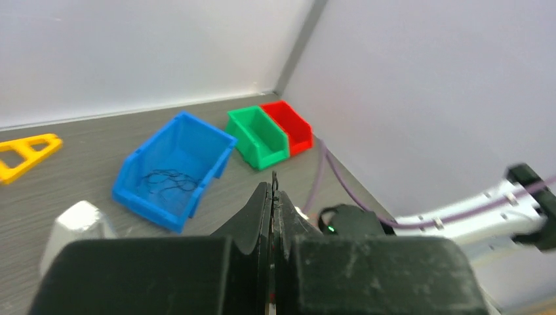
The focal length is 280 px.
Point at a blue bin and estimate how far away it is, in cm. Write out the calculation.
Position in the image: (168, 170)
Edge pixels: (142, 216), (202, 120)
Size in the image = sqrt((202 - 142)^2 + (216 - 120)^2) = 113 px
Physical size: about 24.9 cm
Depth = focal length * physical size / size in the image = 280 * 24.9 / 113 = 61.7 cm
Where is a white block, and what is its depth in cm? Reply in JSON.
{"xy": [82, 223], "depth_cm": 34.2}
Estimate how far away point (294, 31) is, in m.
0.980
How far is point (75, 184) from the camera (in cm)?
56.8
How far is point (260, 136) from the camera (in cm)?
88.1
